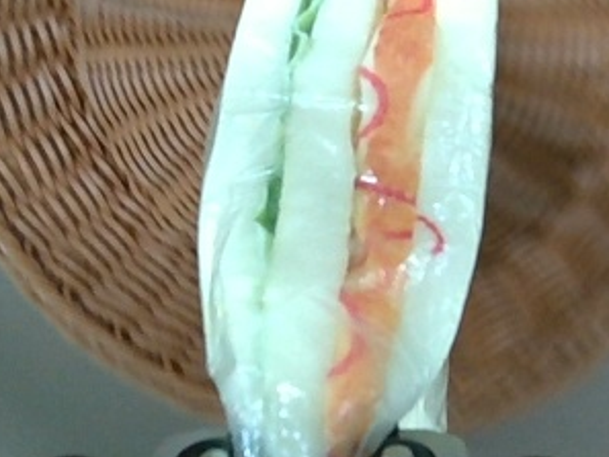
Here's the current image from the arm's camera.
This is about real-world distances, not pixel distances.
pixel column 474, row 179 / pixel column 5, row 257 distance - 0.229 m
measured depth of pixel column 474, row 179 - 0.140 m
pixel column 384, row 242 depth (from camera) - 0.136 m
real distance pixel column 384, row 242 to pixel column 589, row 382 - 0.216 m
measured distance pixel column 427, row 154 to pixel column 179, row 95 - 0.198 m
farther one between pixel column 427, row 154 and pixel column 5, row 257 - pixel column 5, row 257
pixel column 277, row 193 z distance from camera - 0.143 m
